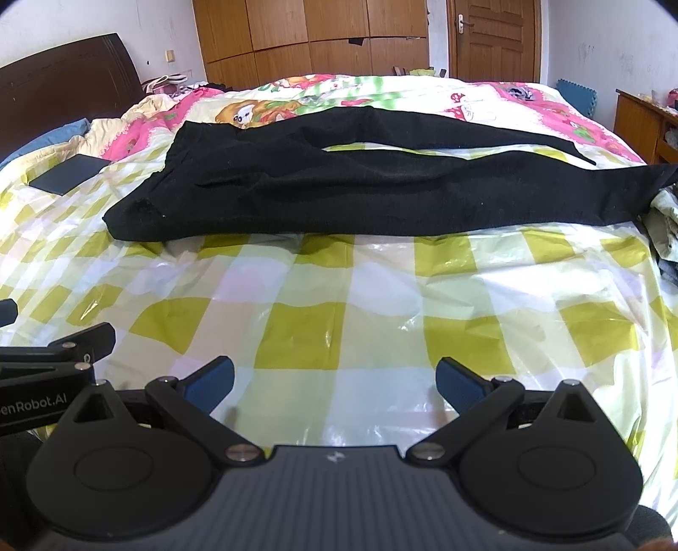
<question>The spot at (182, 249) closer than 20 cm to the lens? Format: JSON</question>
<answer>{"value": false}</answer>
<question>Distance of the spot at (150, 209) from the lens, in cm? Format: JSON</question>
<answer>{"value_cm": 35.2}</answer>
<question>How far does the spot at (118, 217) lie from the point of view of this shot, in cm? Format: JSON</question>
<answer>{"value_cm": 33.1}</answer>
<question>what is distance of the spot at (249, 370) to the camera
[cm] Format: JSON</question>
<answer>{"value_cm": 18.5}</answer>
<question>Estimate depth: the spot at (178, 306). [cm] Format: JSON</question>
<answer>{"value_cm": 23.2}</answer>
